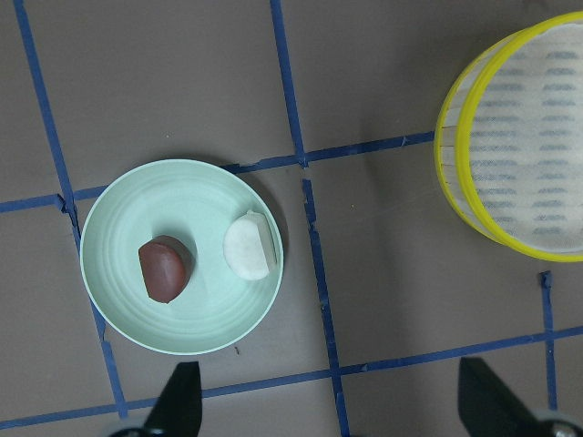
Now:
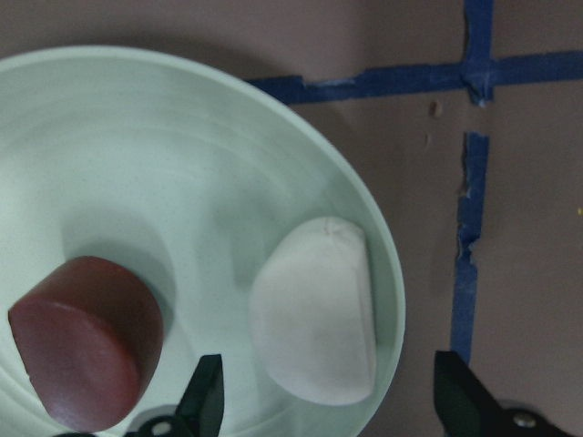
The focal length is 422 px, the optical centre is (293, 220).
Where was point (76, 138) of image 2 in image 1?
[160, 190]
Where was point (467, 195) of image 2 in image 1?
[307, 202]
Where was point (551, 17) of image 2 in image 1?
[322, 138]
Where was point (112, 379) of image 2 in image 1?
[174, 274]
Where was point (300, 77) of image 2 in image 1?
[238, 164]
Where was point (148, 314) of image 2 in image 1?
[185, 256]
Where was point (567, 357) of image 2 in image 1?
[367, 272]
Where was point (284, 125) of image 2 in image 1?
[231, 179]
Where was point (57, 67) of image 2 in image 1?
[158, 166]
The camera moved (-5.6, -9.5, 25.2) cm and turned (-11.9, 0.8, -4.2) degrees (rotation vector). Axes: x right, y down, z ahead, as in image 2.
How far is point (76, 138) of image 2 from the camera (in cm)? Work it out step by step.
Match in image 1: (160, 190)
Lens distortion: small
With the camera's turn undone = (160, 190) rotated by (11.9, -0.8, 4.2) degrees = (154, 88)
Disparity in x = 154 − 76 = 78 px
Pixels from centre = 154 − 293 = -139 px
Depth = (focal length × move right − pixels from centre × move ahead) / disparity = (422 × (-5.6) − (-139) × 25.2) / 78 = (-2363.2 − (-3502.8)) / 78 = 1139.6 / 78 = 14.6 cm
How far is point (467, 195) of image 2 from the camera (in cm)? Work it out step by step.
Match in image 1: (307, 202)
Lens distortion: small
With the camera's turn undone = (307, 202) rotated by (11.9, -0.8, 4.2) degrees = (306, 113)
Disparity in x = 306 − 467 = -161 px
Pixels from centre = 306 − 293 = 13 px
Depth = (focal length × move right − pixels from centre × move ahead) / disparity = (422 × (-5.6) − 13 × 25.2) / (-161) = (-2363.2 − 327.6) / (-161) = -2690.8 / (-161) = 16.7 cm
